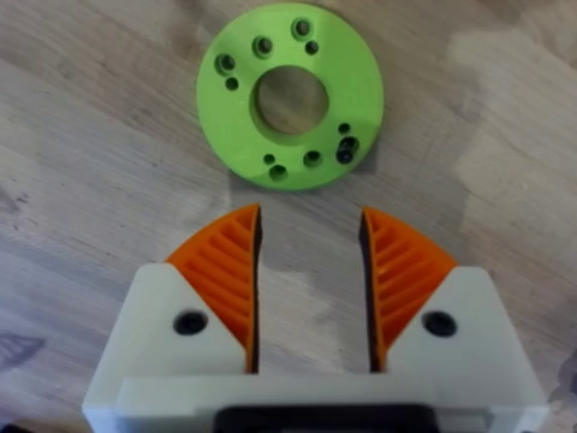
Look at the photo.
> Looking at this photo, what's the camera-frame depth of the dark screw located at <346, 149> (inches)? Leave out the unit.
8.7
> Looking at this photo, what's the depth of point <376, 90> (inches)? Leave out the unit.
8.2
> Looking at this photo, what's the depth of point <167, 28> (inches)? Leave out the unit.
8.6
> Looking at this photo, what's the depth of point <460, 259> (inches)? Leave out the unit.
10.5
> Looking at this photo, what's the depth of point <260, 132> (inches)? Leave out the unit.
8.6
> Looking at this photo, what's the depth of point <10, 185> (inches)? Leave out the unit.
10.3
